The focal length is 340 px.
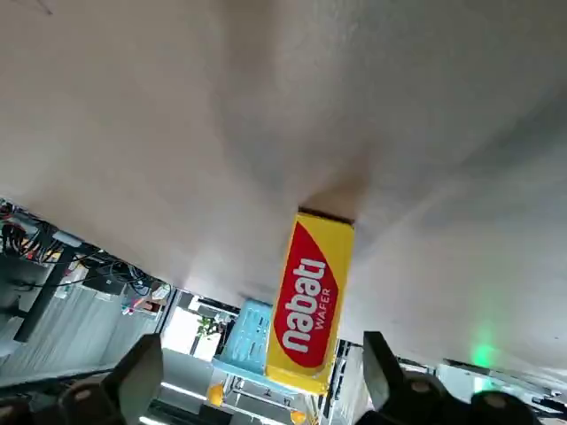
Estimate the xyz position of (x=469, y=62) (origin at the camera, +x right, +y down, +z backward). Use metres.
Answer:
(0.044, -0.037, -0.082)

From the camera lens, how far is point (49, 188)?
0.369m

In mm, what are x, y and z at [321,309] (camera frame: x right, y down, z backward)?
(19, 50, -179)

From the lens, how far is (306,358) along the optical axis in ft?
0.558

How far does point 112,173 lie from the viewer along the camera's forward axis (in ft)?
0.815

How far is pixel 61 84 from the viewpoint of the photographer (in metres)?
0.151

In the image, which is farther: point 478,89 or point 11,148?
point 11,148

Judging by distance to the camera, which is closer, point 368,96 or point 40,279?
point 368,96

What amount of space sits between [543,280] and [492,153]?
129 mm

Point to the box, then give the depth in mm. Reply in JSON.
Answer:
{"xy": [310, 301], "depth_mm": 181}

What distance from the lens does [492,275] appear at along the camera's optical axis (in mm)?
210

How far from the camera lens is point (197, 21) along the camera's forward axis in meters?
0.095

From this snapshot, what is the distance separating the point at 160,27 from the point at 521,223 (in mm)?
155

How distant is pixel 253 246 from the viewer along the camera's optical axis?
0.331m

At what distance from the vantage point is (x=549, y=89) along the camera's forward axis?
3.24 inches

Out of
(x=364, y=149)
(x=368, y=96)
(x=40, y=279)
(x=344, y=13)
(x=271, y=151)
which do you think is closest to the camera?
(x=344, y=13)

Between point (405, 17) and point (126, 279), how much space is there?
1.287m
